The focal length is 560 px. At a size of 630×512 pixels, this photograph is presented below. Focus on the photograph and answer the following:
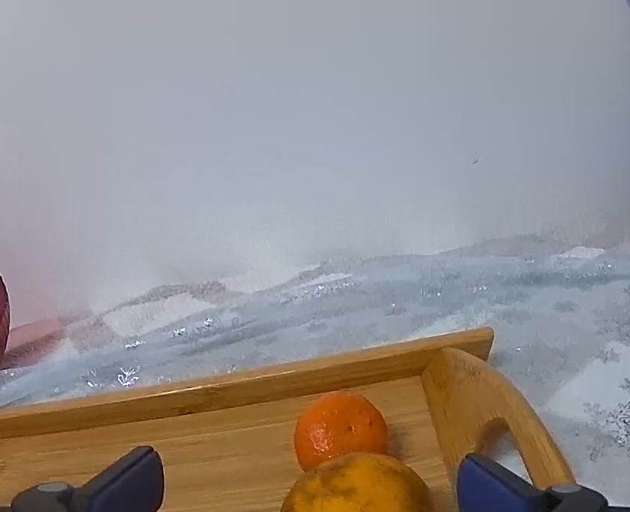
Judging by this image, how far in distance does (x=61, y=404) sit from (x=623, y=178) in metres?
0.59

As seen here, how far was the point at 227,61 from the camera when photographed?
541 mm

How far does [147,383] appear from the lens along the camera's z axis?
14.32 inches

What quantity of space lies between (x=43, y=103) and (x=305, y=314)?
38.7 cm

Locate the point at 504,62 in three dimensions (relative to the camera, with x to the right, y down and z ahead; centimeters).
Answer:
(19.2, -20.3, 53.1)

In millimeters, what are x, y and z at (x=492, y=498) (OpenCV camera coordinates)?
(38, 50, 105)

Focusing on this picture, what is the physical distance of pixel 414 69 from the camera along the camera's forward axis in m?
0.54

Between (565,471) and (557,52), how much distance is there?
49.3cm

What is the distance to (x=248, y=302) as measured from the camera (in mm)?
482

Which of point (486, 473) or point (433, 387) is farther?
point (433, 387)

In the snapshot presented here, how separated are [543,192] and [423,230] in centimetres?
14.1

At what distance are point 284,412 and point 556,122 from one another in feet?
1.45

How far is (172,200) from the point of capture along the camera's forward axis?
58.9 cm

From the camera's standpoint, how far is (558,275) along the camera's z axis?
0.40 m

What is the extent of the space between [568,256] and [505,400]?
256 mm

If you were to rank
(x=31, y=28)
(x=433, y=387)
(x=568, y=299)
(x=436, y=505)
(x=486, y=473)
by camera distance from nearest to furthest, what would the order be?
(x=486, y=473) < (x=436, y=505) < (x=433, y=387) < (x=568, y=299) < (x=31, y=28)

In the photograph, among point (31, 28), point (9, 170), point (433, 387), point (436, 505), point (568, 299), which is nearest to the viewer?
point (436, 505)

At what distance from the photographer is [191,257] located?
60.9 cm

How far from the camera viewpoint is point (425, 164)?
57.0cm

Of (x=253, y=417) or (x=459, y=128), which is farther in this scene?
(x=459, y=128)

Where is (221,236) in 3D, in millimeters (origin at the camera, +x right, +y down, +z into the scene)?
(-100, -22, 600)

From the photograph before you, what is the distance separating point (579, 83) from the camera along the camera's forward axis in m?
0.53

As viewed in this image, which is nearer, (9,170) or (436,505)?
(436,505)
